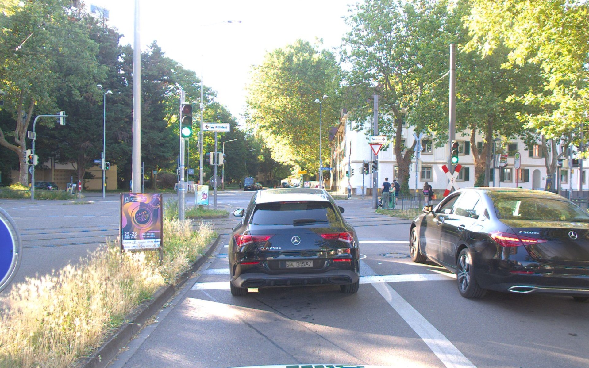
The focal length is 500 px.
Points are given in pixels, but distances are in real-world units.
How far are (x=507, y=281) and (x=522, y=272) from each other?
27 cm

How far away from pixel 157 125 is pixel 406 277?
55.2 meters

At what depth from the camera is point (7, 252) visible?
10.4 feet

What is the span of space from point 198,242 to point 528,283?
686 centimetres

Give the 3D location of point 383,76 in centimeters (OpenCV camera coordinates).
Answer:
(802, -956, 4748)

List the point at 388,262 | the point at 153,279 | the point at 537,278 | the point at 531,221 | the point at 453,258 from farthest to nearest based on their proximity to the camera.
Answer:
1. the point at 388,262
2. the point at 453,258
3. the point at 153,279
4. the point at 531,221
5. the point at 537,278

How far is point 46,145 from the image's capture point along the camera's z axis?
181 feet

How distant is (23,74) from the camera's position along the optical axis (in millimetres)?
35101

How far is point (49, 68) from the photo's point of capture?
42393 mm

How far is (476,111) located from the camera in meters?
31.9

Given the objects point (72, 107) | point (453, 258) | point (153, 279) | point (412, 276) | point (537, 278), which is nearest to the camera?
point (537, 278)

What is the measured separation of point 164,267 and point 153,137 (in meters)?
51.5

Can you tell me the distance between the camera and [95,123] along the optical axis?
52685 mm

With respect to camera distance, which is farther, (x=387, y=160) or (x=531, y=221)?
(x=387, y=160)

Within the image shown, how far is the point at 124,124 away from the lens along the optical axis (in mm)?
55336

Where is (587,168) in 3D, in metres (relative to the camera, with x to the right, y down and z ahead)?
(37.74, -1.60, 64.87)

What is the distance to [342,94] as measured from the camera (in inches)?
1744

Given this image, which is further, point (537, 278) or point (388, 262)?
point (388, 262)

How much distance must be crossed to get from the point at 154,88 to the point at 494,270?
5771 cm

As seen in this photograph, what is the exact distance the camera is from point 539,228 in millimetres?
5682

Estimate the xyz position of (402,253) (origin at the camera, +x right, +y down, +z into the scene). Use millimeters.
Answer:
(2161, 1457, 10429)

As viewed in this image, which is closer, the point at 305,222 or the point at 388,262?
the point at 305,222

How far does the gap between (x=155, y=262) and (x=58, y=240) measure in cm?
663
